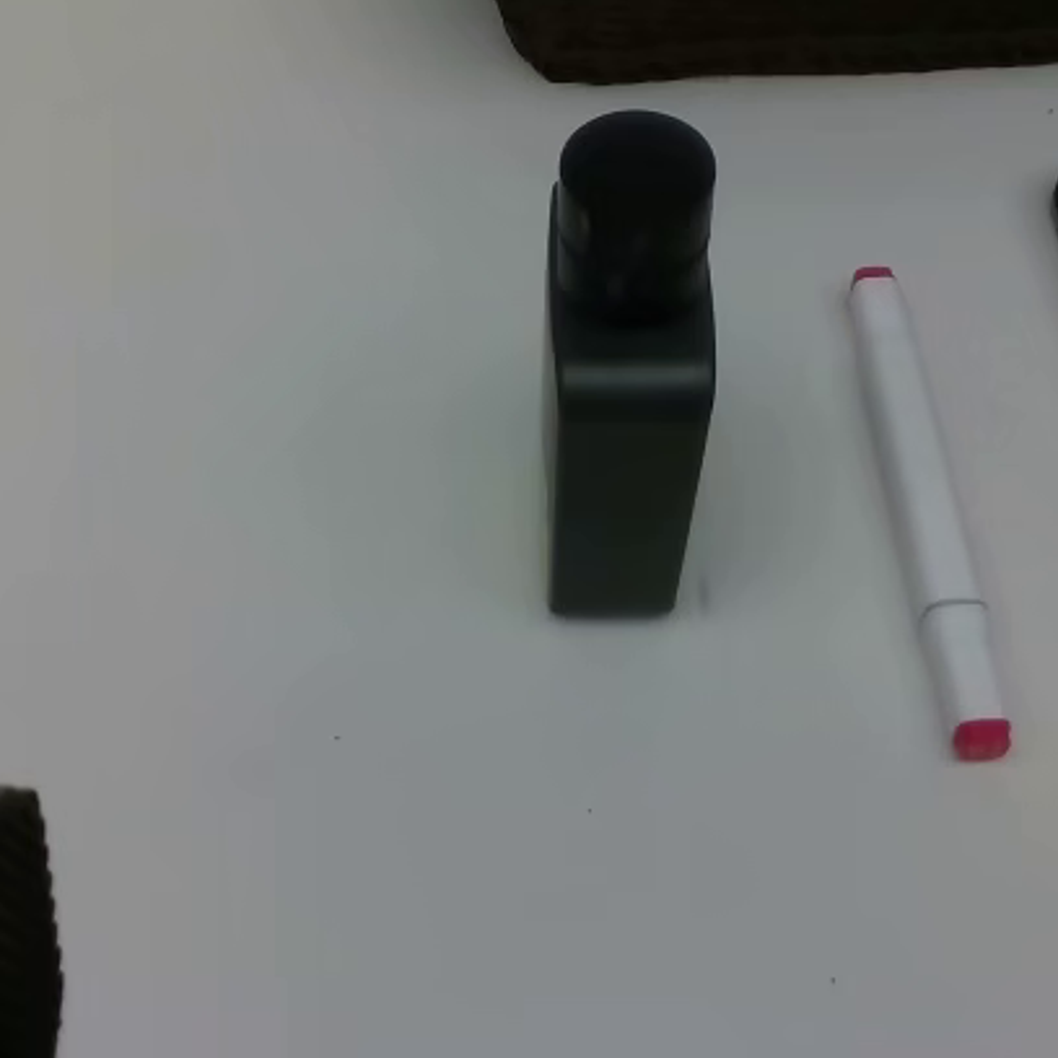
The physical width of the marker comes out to 17mm.
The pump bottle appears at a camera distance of 333mm.
